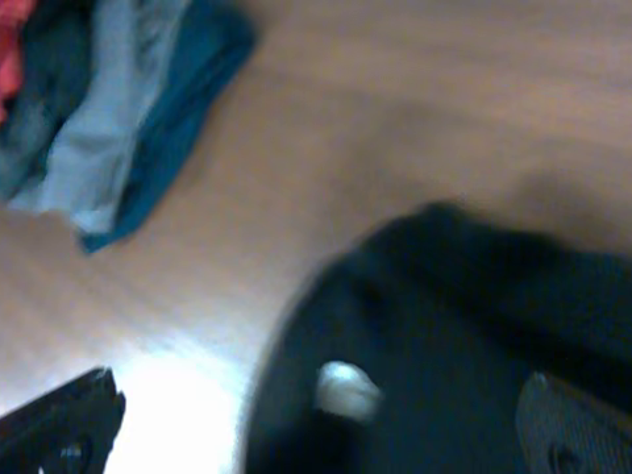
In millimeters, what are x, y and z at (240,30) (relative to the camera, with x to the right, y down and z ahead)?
(-65, -177, 365)

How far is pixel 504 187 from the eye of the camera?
0.26 meters

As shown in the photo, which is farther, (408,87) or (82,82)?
(82,82)

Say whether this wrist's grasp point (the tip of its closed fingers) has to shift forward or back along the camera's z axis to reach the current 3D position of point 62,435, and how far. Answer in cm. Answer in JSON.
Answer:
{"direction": "back", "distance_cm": 2.0}

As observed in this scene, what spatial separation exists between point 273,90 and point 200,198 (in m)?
0.11

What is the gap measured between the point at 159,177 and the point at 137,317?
13.3 cm

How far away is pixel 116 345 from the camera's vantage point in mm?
408

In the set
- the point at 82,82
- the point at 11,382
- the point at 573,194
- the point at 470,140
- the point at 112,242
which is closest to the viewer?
the point at 573,194

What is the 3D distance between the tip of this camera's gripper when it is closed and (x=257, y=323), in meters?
0.25

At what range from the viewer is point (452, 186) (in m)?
0.28

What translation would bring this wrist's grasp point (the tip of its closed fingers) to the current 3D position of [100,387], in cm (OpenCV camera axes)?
(-4.5, -0.3, -0.7)

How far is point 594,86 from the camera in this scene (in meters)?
0.25

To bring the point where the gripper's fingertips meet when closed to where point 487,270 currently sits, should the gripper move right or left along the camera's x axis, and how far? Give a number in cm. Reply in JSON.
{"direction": "right", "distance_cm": 9.5}

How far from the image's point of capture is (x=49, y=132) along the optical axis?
0.34 meters

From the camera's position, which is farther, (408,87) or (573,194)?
(408,87)

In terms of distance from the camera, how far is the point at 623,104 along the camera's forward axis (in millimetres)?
240

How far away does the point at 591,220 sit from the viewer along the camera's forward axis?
9.42 inches

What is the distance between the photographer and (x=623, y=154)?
9.31 inches

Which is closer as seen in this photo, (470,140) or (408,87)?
(470,140)

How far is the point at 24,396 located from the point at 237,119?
1.261 ft

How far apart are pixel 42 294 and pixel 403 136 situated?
0.43 metres

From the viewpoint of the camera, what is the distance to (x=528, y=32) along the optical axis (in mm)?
271

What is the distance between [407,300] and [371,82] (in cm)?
17.3

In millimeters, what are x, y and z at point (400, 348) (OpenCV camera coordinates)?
(46, 60, 231)

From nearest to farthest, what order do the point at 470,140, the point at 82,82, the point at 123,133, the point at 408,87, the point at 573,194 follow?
the point at 573,194 → the point at 470,140 → the point at 408,87 → the point at 82,82 → the point at 123,133

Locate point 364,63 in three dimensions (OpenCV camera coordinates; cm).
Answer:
(3.7, -13.2, 32.5)

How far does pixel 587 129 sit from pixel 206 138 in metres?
0.30
